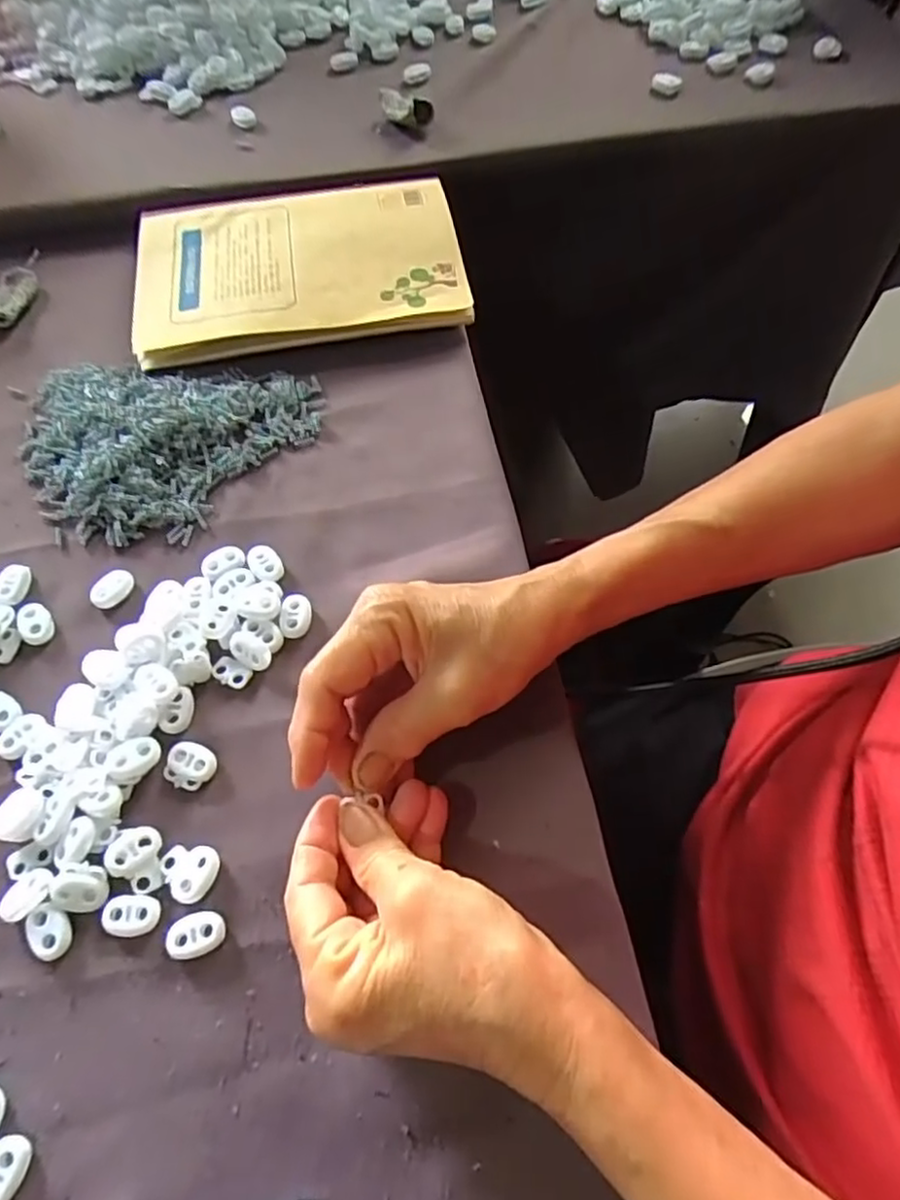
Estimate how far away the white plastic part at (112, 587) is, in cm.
34.8
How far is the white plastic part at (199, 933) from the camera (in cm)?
27.3
